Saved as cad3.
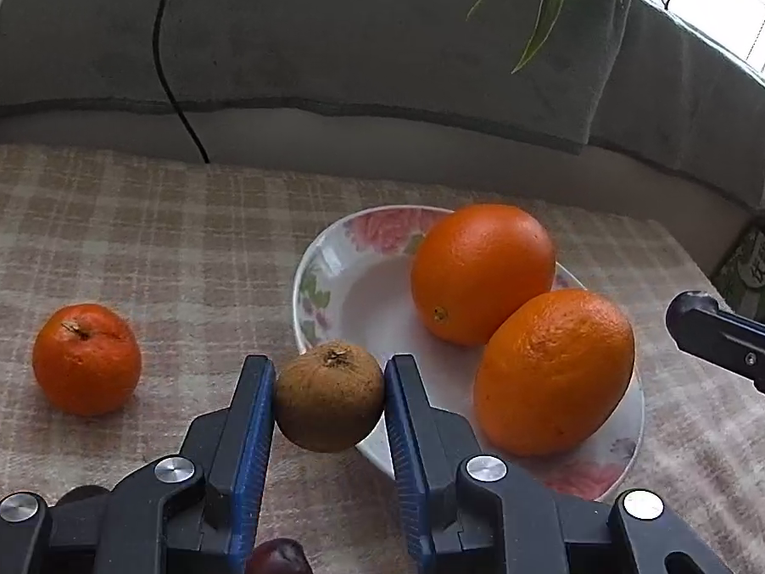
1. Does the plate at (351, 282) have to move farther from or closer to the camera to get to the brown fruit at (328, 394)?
closer
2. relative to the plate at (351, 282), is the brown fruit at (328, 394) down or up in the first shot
down
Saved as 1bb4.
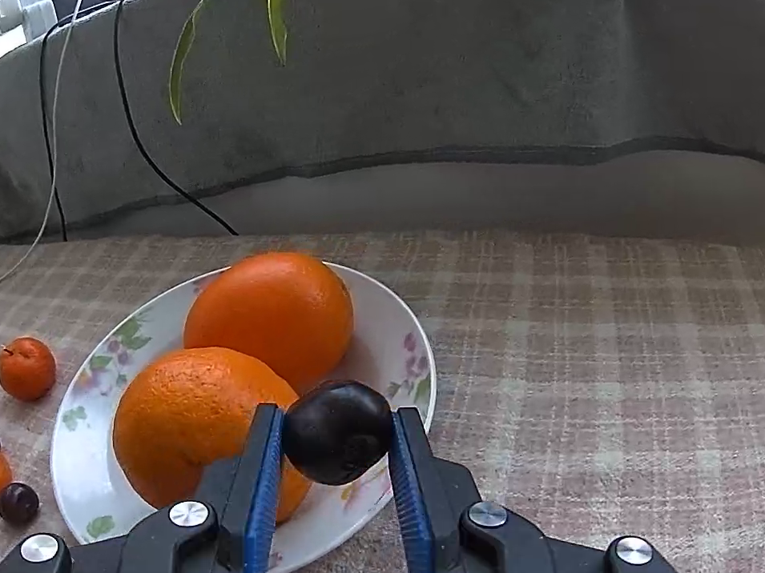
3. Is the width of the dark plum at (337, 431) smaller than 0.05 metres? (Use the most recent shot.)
yes
